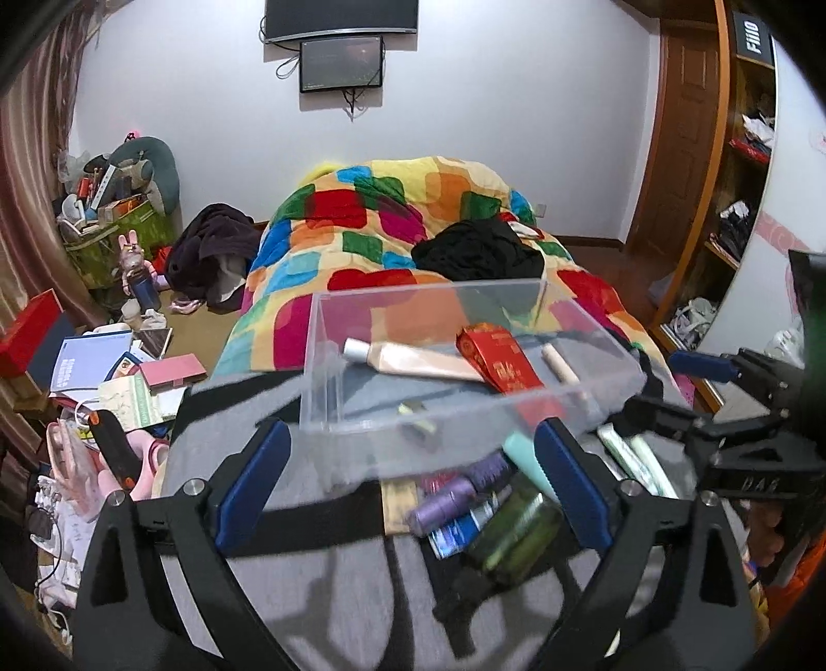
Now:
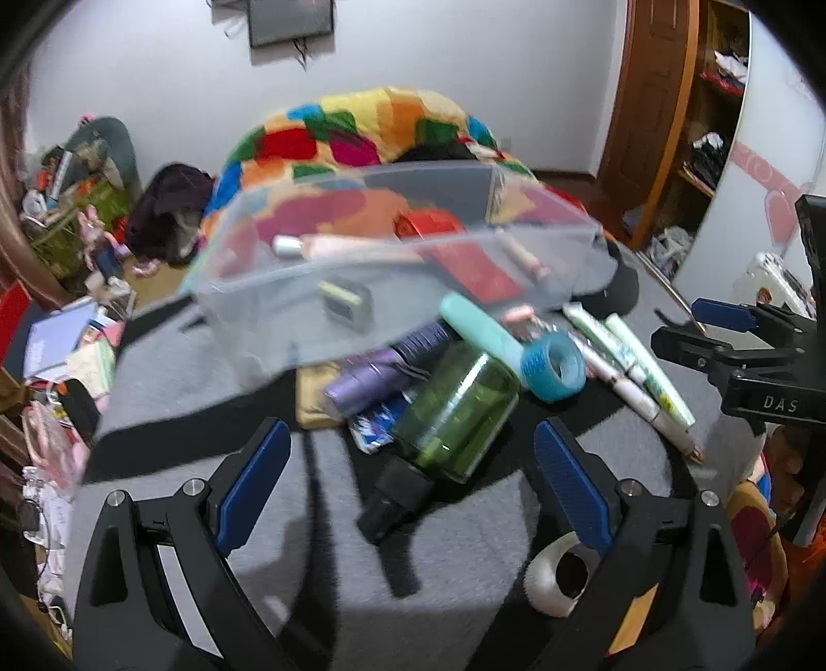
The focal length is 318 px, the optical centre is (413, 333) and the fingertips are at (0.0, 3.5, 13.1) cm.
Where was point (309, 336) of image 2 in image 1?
[386, 453]
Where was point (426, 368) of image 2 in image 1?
[490, 493]
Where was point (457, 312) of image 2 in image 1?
[517, 450]
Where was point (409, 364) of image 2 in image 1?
[478, 492]
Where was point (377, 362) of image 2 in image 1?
[454, 491]
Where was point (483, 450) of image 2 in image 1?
[532, 563]
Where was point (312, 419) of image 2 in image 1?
[396, 531]
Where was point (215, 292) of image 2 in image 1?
[318, 432]
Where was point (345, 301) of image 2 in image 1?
[420, 428]
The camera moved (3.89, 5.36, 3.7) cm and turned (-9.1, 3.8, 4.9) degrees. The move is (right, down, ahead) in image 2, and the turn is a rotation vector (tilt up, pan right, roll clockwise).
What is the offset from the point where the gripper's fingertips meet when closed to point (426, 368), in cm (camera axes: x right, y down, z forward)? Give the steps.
Match in image 1: (490, 493)
Lens distortion: too large to triangulate
Depth ~ 17.0 cm
Right of the camera = (x - centre x) * depth / focal length = (426 - 413) * 17.0 / 318 = 0.7 cm
Down from the camera = (y - centre y) * depth / focal length = (368 - 333) * 17.0 / 318 = 1.9 cm
Offset = (right, down, depth) - fingertips = (0.7, 1.9, 17.0) - (0.0, 3.5, 13.1) = (0.7, -1.6, 3.9) cm
Between the fingers? no
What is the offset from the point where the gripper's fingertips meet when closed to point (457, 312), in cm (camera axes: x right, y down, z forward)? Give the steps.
Match in image 1: (517, 450)
Lens distortion: too large to triangulate
Depth ~ 17.6 cm
Right of the camera = (x - centre x) * depth / focal length = (457 - 413) * 17.6 / 318 = 2.4 cm
Down from the camera = (y - centre y) * depth / focal length = (312 - 333) * 17.6 / 318 = -1.2 cm
Offset = (right, down, depth) - fingertips = (2.4, -1.2, 17.6) - (0.0, 3.5, 13.1) = (2.4, -4.7, 4.5) cm
Between the fingers? no
